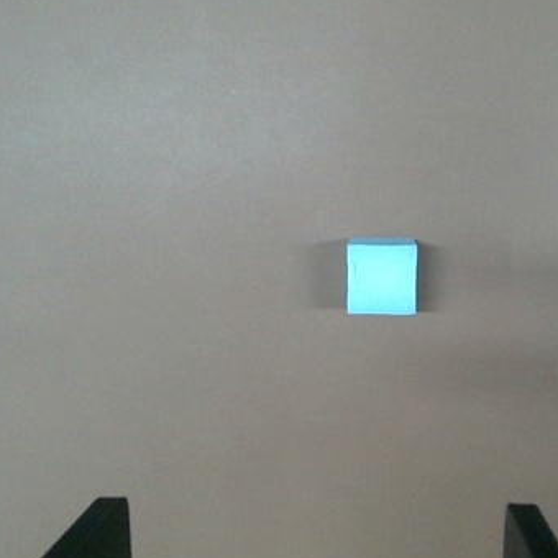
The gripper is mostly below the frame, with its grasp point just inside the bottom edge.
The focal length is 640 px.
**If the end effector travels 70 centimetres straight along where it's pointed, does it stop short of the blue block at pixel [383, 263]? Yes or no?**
no

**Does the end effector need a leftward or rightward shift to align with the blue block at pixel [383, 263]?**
right

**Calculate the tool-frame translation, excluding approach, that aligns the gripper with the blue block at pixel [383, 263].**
3.1 centimetres right / 5.9 centimetres up

